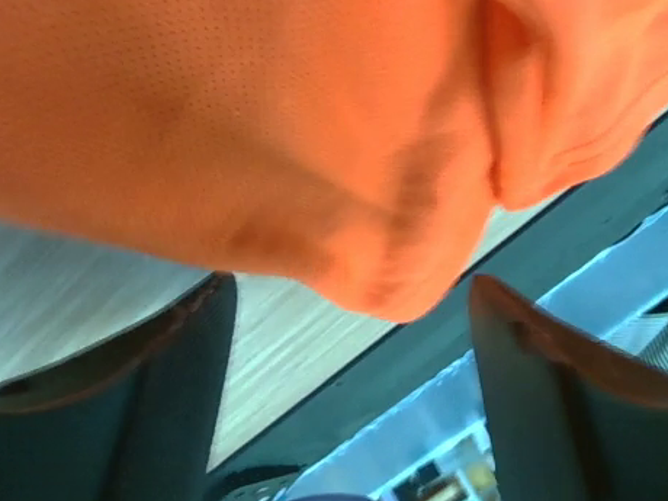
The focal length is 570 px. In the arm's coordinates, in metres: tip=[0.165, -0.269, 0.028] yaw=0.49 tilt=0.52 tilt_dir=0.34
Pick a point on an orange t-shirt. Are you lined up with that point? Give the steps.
Orange t-shirt: at (288, 67)
Going straight down, the gripper lands at: (343, 260)
Offset right in the image ≈ -0.007 m
Offset up in the image ≈ 0.065 m
Image right, in the arm's axes = (cos(yaw), sin(yaw)) = (cos(0.49), sin(0.49)) = (0.882, 0.471)
Image up, in the arm's axes = (-sin(yaw), cos(yaw)) = (-0.471, 0.882)
Move = offset right × image right + offset up × image up = -0.007 × (0.882, 0.471) + 0.065 × (-0.471, 0.882) = (-0.037, 0.054) m
New position = tip + move = (0.165, -0.269) + (-0.037, 0.054) = (0.128, -0.215) m
Length of the move = √((-0.037)² + 0.054²) = 0.065 m
Lined up (within 0.02 m)? 0.065 ≥ 0.02, so no
